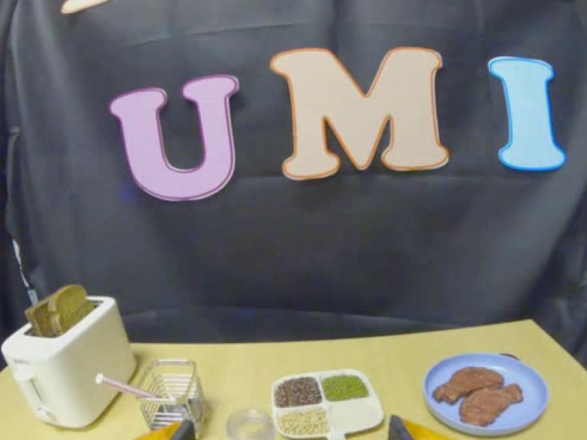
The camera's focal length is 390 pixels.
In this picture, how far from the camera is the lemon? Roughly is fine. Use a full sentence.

I can't answer that: there isn't a lemon in the photo.

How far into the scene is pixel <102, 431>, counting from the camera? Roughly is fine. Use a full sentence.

As far as I can tell, pixel <102, 431> is 18 inches from the camera.

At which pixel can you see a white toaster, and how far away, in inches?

<68, 374>, 17 inches

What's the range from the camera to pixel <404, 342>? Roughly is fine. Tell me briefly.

The distance from the camera to pixel <404, 342> is 27 inches.

